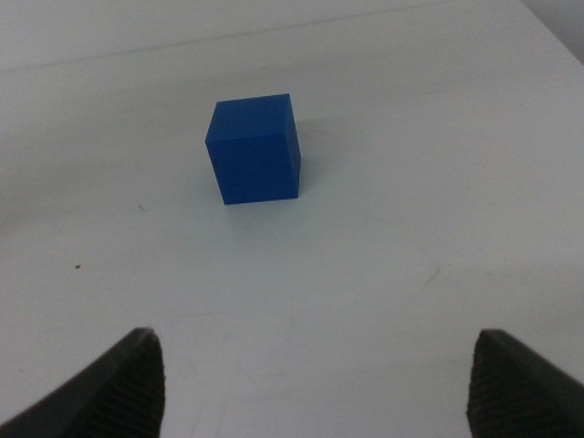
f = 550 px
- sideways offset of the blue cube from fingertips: Left 2.8 centimeters.
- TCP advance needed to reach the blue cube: 23.0 centimeters.
